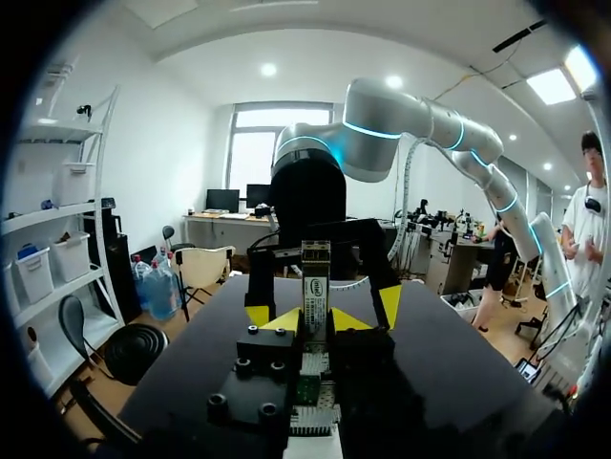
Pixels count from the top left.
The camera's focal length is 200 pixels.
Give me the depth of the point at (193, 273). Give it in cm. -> 120.6 cm.
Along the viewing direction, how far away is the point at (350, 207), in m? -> 2.961 m.
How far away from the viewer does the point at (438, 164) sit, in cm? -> 268.1 cm.
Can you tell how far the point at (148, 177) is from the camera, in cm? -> 161.2 cm.
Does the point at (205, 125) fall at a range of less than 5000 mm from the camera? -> Yes.
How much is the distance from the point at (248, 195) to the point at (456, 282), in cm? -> 288.1 cm.
